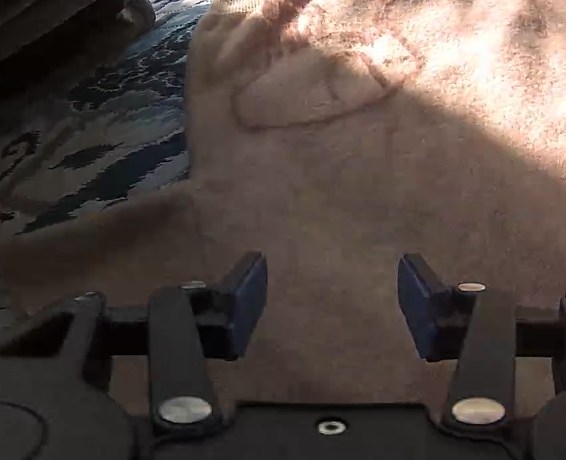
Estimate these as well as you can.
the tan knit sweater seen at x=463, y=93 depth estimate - 27.9 cm
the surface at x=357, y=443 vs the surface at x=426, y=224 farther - The surface at x=426, y=224
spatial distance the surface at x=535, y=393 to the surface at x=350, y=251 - 10.5 cm
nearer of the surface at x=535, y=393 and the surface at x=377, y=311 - The surface at x=535, y=393
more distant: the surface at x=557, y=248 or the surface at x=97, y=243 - The surface at x=97, y=243
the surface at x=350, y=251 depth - 22.9 cm
